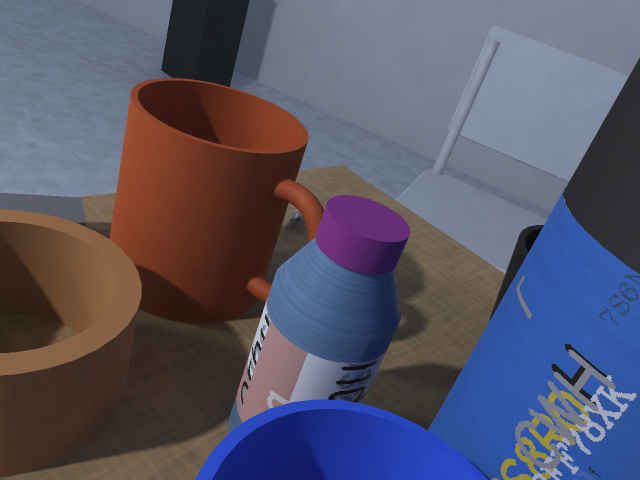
**In this picture, how far from the camera is the mug at (206, 196)? Reply in plain English.**
Depth: 252 millimetres.

**Camera distance of the spot at pixel (78, 241)? Reply in plain English.**
239 millimetres or so.

**What's the camera depth reading for the bottle at (327, 312)? Reply in plain English.**
The bottle at (327, 312) sits about 190 millimetres away.

**What distance is the spot at pixel (501, 319) from the camera at? Reply in plain English.**
Roughly 149 millimetres from the viewpoint.

**Which is the far one, the spot at pixel (387, 467) or the spot at pixel (285, 290)? Reply in plain English.**
It's the spot at pixel (285, 290).

**Could you tell me how far apart the mug at (206, 196) and the bottle at (327, 312) really are? Reply in plain English.**
Just about 91 millimetres.

**If I'm looking through this camera, how far away is the spot at pixel (514, 359)? Reply in plain English.**
I'd estimate 138 millimetres.

